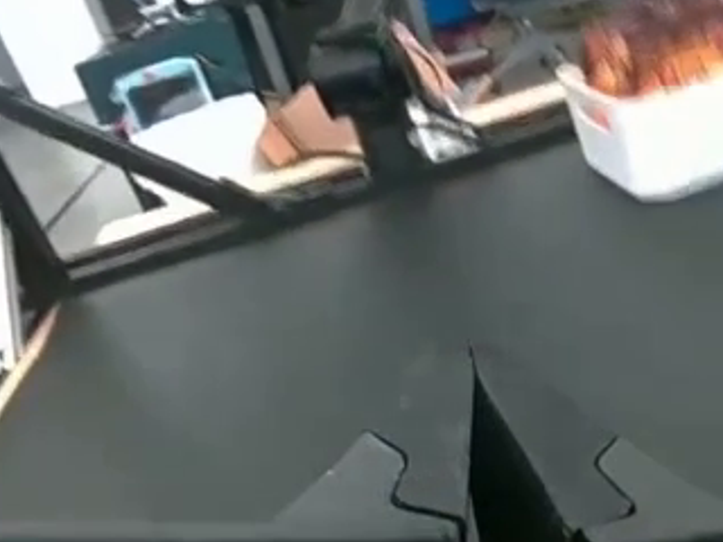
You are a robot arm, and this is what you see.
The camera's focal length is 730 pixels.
**Question:** Can you measure point (107,57) to point (617,46)?
[A] 2.499 m [B] 5.266 m
**Answer:** A

**Question:** Can you measure point (143,98) to point (84,125)?
[A] 4.301 m [B] 2.170 m [C] 8.523 m
**Answer:** B

**Question:** Can you measure point (649,292) to point (685,251)?
[A] 0.049 m [B] 0.124 m [C] 0.078 m [D] 0.031 m
**Answer:** A

**Question:** Looking at this photo, is point (685,251) or point (143,98) farther from where the picture was taken?
[A] point (143,98) [B] point (685,251)
**Answer:** A

**Question:** Point (649,292) is how far from the camera?
[A] 0.445 m [B] 0.134 m [C] 0.244 m [D] 0.073 m
**Answer:** A

**Question:** I need to know which of point (617,46) and point (107,57) is farther from the camera.
[A] point (107,57) [B] point (617,46)
**Answer:** A

